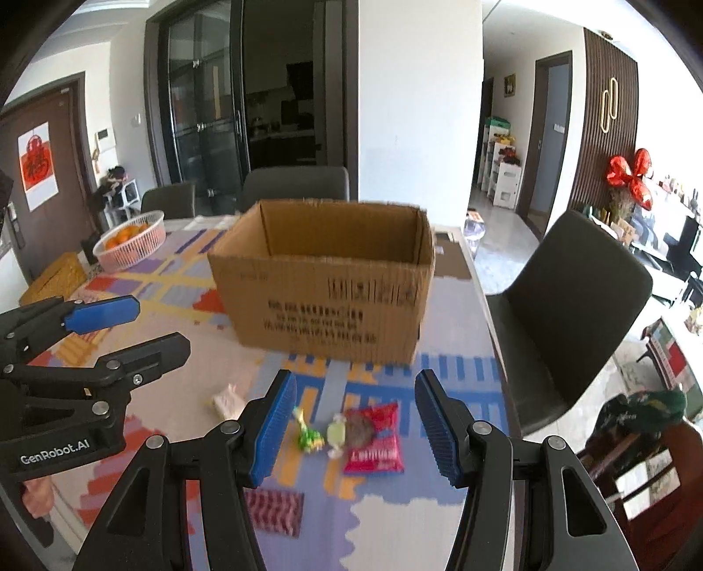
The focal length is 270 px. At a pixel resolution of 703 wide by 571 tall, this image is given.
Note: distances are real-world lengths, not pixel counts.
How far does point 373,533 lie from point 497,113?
488.5 centimetres

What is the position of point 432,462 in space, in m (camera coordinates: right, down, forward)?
(0.077, 0.160, 0.230)

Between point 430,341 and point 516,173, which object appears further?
point 516,173

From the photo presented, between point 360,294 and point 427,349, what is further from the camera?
point 427,349

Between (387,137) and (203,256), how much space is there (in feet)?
3.49

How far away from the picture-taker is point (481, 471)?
5.6 centimetres

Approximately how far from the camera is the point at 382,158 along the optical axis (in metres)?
1.24

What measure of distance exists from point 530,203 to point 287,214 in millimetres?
3564

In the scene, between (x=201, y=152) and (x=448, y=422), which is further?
(x=201, y=152)

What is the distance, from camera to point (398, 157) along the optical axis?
1219 mm

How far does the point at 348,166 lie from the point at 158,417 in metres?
1.36

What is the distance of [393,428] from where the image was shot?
0.25 meters

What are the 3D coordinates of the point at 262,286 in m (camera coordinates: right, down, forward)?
(-0.095, -0.016, 0.265)

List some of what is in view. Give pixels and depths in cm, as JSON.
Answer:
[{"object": "red bag", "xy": [378, 441], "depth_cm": 23.7}, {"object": "green candy", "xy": [309, 437], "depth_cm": 23.4}]

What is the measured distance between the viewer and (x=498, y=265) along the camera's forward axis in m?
1.92

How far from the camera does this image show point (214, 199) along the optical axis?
1707 mm

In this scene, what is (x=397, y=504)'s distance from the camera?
0.20 metres

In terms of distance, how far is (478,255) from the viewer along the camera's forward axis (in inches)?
79.62
